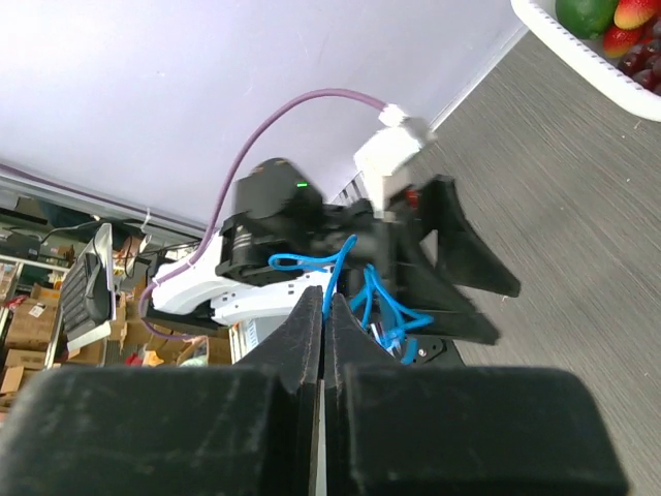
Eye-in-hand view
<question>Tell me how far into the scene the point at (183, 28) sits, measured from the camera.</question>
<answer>55.9 cm.</answer>
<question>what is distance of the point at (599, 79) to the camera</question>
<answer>35.3 cm.</answer>
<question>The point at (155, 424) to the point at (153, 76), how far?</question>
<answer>67.5 cm.</answer>
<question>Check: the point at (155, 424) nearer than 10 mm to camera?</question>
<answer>No.</answer>
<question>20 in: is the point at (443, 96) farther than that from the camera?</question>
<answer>Yes.</answer>
